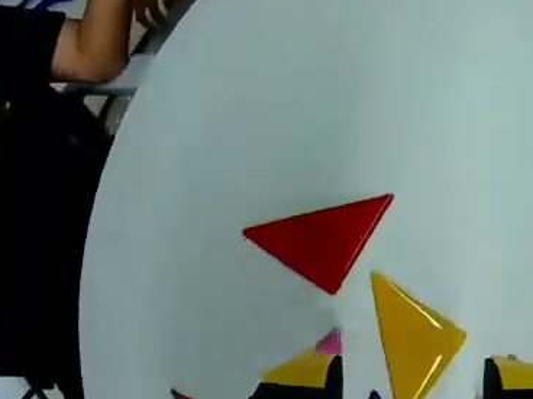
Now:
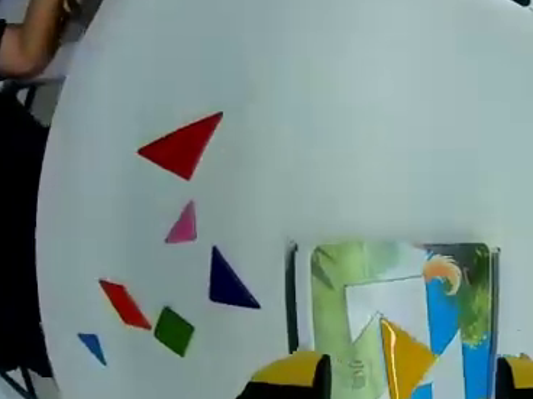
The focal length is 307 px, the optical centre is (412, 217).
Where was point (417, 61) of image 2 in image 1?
out of view
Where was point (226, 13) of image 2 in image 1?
[382, 44]
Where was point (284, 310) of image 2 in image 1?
out of view
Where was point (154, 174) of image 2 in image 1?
[273, 273]
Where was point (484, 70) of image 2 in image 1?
out of view
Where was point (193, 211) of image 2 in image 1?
[339, 342]
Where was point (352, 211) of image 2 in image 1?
out of view
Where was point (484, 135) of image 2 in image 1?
out of view
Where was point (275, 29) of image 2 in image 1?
[458, 80]
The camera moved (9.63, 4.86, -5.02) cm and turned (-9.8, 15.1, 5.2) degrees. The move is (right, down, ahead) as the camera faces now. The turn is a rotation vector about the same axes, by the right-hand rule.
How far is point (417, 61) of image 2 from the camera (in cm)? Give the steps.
Match in image 1: out of view, so can't triangulate
Depth ≈ 26.9 cm
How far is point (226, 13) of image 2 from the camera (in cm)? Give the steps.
Match in image 1: (382, 44)
Lens distortion: too large to triangulate
Depth ≈ 19.8 cm
